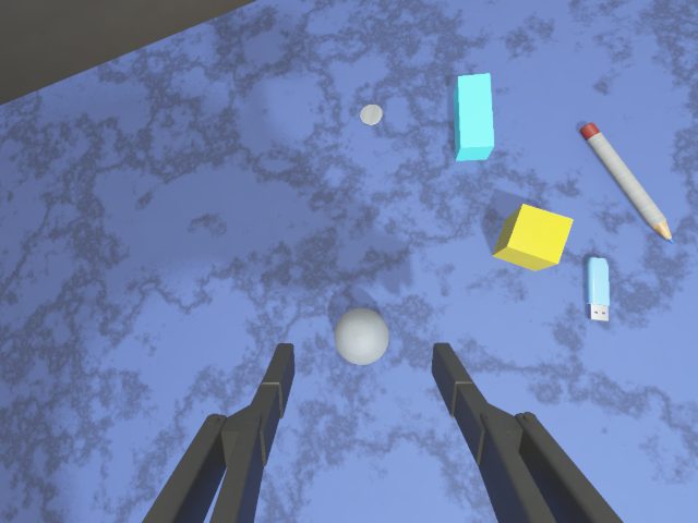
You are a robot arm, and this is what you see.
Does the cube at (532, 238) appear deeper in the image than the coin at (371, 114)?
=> no
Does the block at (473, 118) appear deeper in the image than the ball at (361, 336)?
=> yes
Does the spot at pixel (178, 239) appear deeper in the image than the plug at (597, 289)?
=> yes
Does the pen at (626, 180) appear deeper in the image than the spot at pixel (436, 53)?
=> no
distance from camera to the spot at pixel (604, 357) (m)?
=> 0.227 m
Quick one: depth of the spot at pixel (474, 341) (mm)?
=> 244 mm
